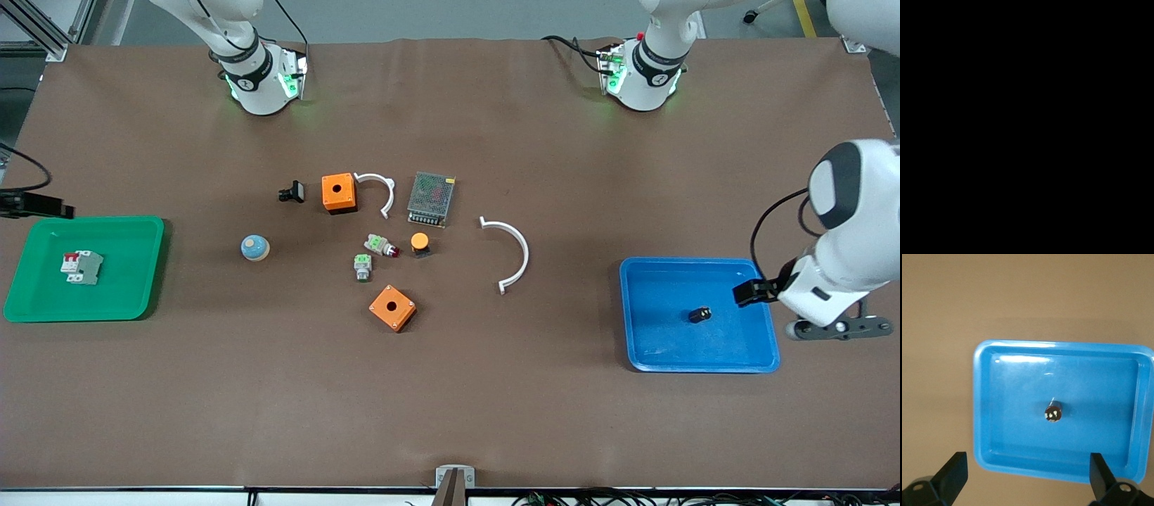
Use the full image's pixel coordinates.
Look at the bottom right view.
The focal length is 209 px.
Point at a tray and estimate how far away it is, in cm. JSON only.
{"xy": [983, 415], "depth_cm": 42.1}
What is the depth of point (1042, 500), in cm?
44.3
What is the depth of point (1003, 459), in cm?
43.2
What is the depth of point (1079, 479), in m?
0.397
